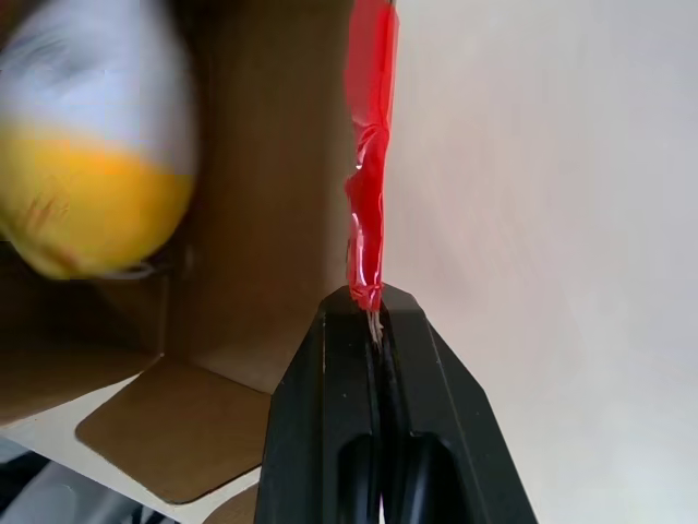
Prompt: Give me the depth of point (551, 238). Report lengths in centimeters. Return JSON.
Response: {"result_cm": 13.6}

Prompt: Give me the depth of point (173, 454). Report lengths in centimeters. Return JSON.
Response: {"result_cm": 11.9}

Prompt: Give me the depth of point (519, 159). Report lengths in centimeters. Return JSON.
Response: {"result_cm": 13.9}

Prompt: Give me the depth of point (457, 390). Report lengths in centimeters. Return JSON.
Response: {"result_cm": 6.4}

